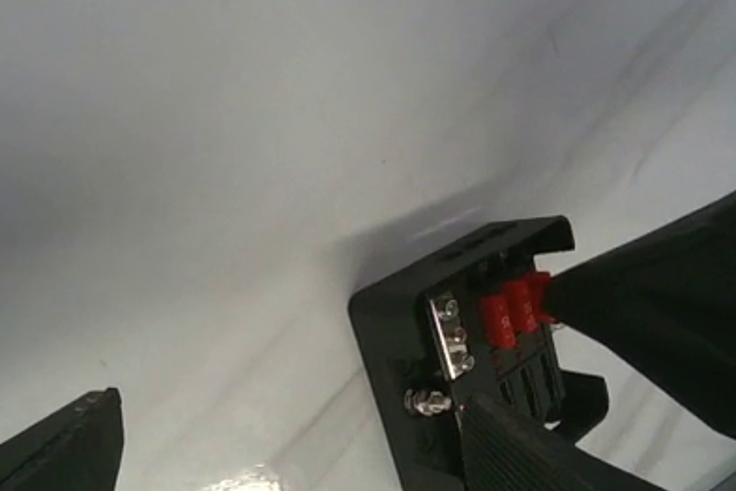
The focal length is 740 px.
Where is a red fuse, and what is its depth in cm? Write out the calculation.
Pixel: (497, 315)
Endpoints: (491, 297), (504, 347)
Apparent span = √((504 - 491)² + (347 - 297)²) = 52 px
Real span ≈ 1.9 cm
Depth = focal length · real span / apparent span = 740 · 1.9 / 52 = 27.0 cm
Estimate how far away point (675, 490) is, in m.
0.39
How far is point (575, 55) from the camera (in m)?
0.33
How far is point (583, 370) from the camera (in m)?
0.34
